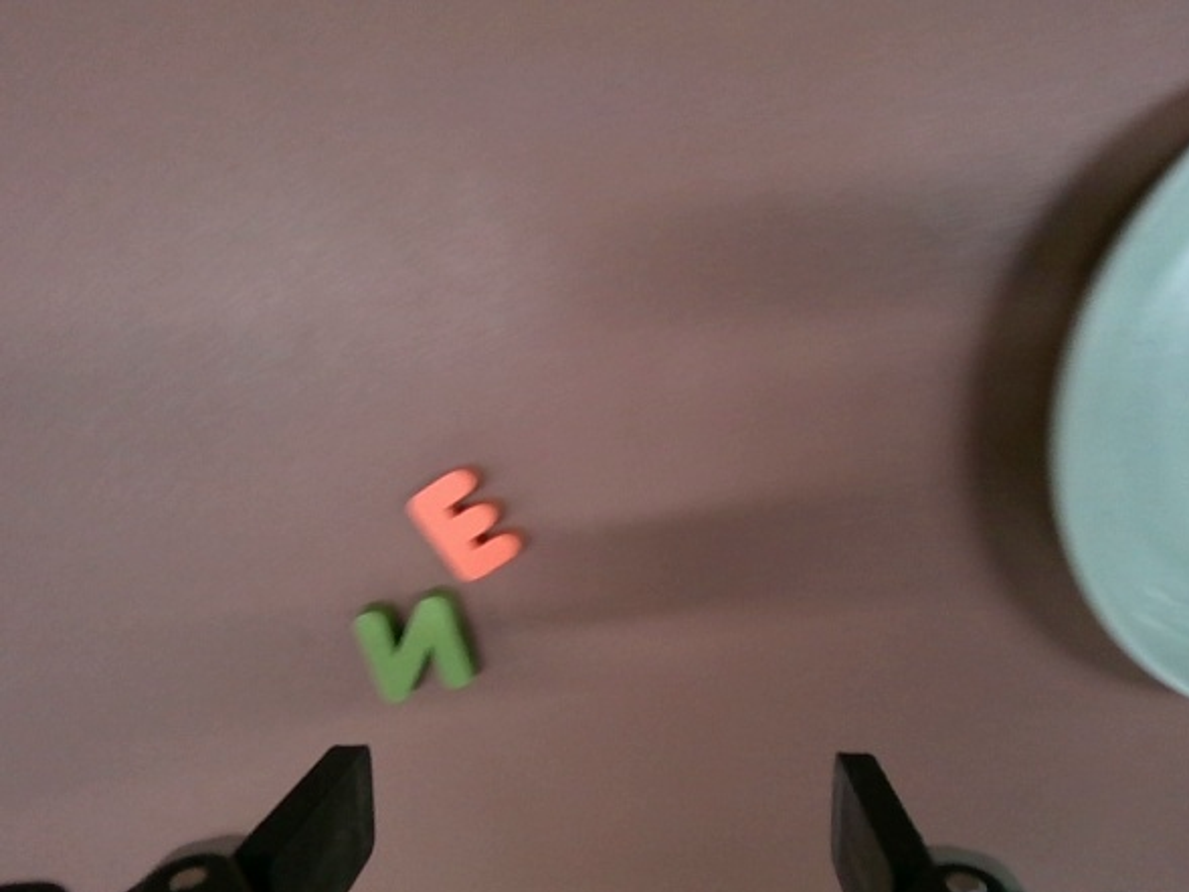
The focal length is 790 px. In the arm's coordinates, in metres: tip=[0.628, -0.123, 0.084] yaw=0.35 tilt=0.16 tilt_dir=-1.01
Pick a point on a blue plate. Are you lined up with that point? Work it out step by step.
Blue plate: at (1175, 405)
Spot straight below the gripper: (611, 621)
Gap right in the image ~ 0.171 m
Gap up in the image ~ 0.066 m
Image right, in the arm's axes = (cos(yaw), sin(yaw)) = (cos(0.35), sin(0.35)) = (0.939, 0.343)
Image up, in the arm's axes = (-sin(yaw), cos(yaw)) = (-0.343, 0.939)
Move = gap right * image right + gap up * image up = 0.171 * (0.939, 0.343) + 0.066 * (-0.343, 0.939) = (0.138, 0.121) m
New position = tip + move = (0.628, -0.123) + (0.138, 0.121) = (0.766, -0.002) m
Distance to move = sqrt(0.138**2 + 0.121**2) = 0.184 m
Lined up (within 0.02 m)? 0.184 >= 0.02, so no
